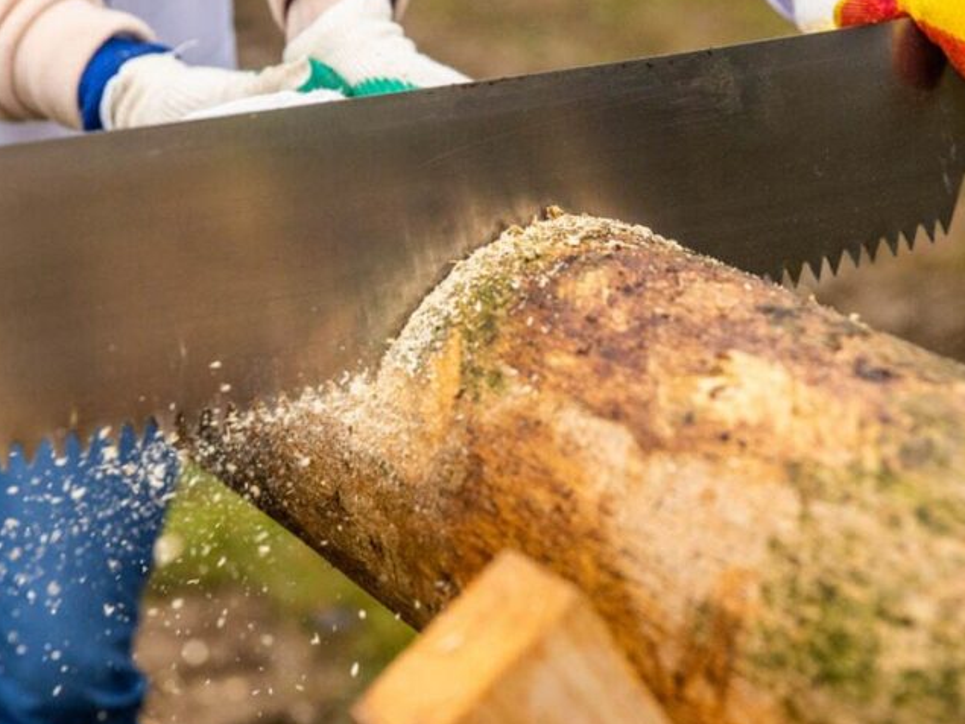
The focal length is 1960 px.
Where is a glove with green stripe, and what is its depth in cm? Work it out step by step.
Location: (365, 52)
Endpoints: (295, 35), (467, 78)
Apparent span = sqrt((467 - 295)^2 + (78 - 35)^2) = 177 px
Physical span: about 10.4 cm
Depth = focal length * physical span / apparent span = 1960 * 10.4 / 177 = 115.2 cm
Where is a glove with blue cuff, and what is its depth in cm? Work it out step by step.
Location: (175, 87)
Endpoints: (79, 87), (335, 96)
Apparent span = sqrt((335 - 79)^2 + (96 - 87)^2) = 256 px
Physical span: about 15.2 cm
Depth = focal length * physical span / apparent span = 1960 * 15.2 / 256 = 116.4 cm
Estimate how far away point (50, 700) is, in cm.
114.7
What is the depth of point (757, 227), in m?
1.098
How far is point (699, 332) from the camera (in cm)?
89.4
